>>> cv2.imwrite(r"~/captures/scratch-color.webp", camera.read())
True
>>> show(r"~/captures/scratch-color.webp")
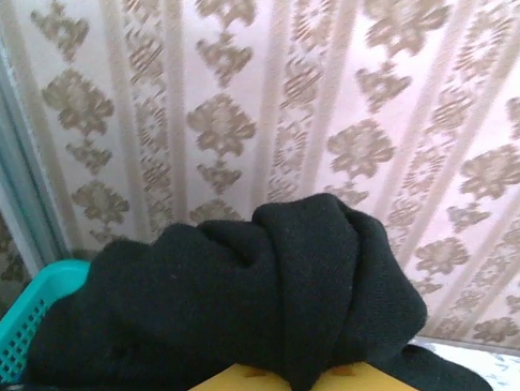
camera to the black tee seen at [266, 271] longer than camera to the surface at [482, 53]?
No.
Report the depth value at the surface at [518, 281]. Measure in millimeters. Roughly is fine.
512 millimeters.
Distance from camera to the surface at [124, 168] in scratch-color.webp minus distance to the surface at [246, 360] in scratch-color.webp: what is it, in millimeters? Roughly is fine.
395 millimeters.
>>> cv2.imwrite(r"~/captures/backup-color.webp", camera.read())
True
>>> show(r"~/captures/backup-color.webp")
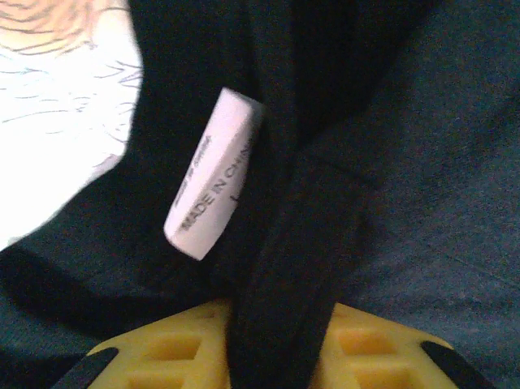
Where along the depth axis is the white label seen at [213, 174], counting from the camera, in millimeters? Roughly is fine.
78 millimeters.
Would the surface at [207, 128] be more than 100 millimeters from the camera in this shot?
No.
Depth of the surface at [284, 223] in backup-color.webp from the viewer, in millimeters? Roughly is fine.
65 millimeters.
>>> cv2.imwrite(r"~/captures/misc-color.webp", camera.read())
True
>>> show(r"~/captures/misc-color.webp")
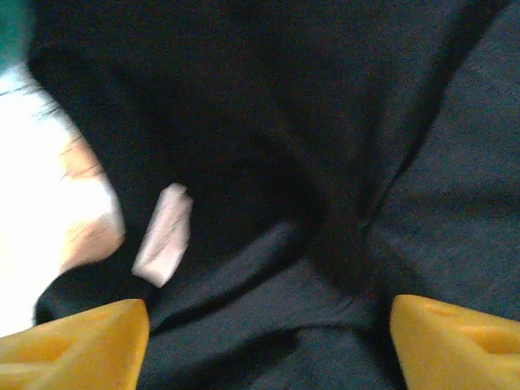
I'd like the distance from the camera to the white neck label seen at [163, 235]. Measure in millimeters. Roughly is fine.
129 millimeters.
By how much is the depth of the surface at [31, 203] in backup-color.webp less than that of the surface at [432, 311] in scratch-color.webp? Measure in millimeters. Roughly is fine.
489 millimeters.
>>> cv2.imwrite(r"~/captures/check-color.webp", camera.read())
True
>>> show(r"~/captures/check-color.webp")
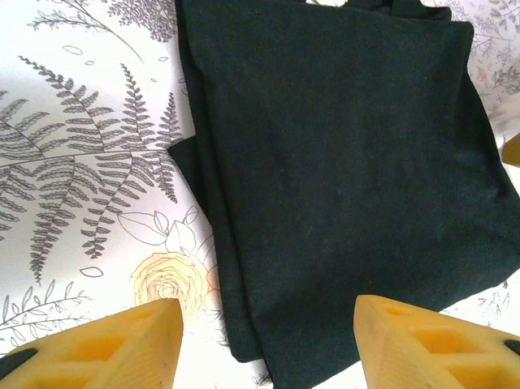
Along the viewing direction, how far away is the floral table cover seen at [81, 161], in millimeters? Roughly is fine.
149 millimeters.
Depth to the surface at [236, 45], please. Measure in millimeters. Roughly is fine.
191 millimeters.
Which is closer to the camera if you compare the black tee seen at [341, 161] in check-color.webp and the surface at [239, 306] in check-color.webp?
The surface at [239, 306] in check-color.webp.
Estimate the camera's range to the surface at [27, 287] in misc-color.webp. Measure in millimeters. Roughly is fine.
137 millimeters.
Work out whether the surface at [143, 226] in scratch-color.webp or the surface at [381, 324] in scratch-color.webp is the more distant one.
The surface at [143, 226] in scratch-color.webp.
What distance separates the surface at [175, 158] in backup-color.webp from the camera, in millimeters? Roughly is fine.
83 millimeters.
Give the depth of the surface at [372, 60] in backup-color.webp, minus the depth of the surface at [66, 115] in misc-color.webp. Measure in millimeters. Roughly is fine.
-49 millimeters.
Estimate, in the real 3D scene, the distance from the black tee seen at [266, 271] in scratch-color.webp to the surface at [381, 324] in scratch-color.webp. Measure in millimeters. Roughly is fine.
26 millimeters.
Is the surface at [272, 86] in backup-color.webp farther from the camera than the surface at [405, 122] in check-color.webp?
No.
